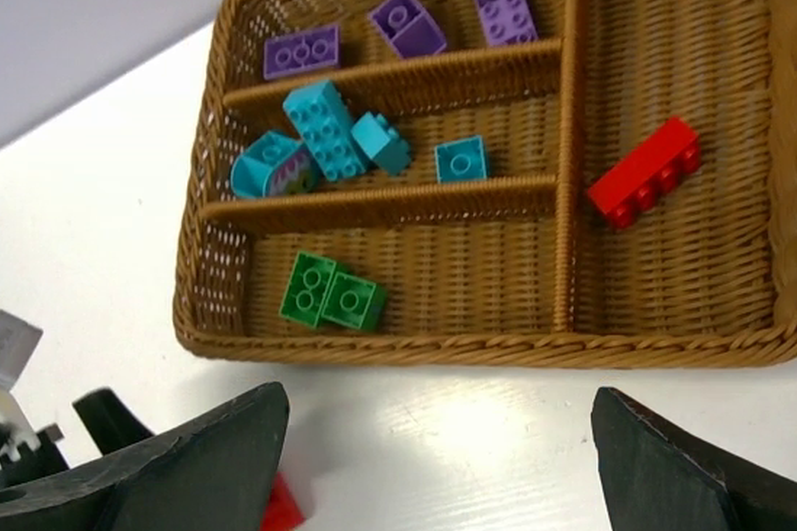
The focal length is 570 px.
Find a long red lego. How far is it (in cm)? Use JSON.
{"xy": [645, 171], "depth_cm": 31.4}
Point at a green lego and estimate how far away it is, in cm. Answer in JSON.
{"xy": [331, 292], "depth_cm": 37.6}
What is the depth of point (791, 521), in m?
0.06
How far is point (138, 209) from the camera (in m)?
0.51
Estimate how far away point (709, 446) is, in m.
0.10
